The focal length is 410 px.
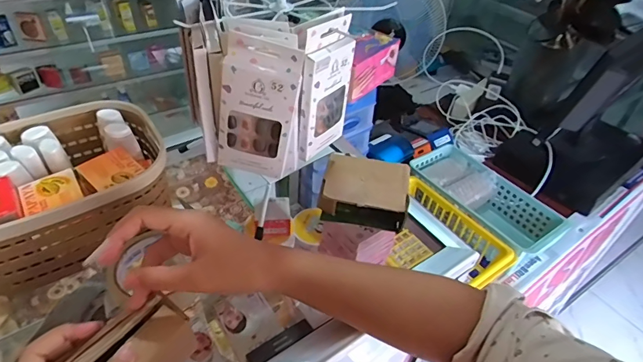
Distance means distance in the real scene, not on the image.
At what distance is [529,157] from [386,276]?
0.713 meters

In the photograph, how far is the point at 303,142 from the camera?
44.1cm

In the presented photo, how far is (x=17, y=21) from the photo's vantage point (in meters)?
1.470

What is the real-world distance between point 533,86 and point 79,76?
163.8 cm

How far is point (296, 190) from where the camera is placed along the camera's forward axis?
83.4 centimetres

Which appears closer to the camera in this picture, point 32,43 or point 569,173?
point 569,173

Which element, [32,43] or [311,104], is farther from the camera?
[32,43]

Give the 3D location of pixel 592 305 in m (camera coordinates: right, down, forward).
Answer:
(1.007, 0.463, 1.543)

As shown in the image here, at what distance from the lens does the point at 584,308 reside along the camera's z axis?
1537 millimetres

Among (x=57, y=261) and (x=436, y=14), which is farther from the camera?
(x=436, y=14)

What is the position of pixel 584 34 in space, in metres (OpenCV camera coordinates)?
(0.607, -0.338, 0.957)

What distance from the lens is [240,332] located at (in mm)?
596

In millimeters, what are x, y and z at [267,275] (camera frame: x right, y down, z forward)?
(-45, 78, 345)

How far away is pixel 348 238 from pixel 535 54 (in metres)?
0.772

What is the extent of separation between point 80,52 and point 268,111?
5.375 ft

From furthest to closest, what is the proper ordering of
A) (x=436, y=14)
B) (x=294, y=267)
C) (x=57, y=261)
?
1. (x=436, y=14)
2. (x=57, y=261)
3. (x=294, y=267)

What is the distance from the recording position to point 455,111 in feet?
3.653

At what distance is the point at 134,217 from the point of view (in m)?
0.327

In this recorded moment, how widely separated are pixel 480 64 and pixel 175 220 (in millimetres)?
2653

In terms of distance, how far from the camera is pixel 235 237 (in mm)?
349

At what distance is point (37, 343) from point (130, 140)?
0.782 ft

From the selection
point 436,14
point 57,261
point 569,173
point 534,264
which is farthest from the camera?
point 436,14

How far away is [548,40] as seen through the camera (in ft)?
3.156
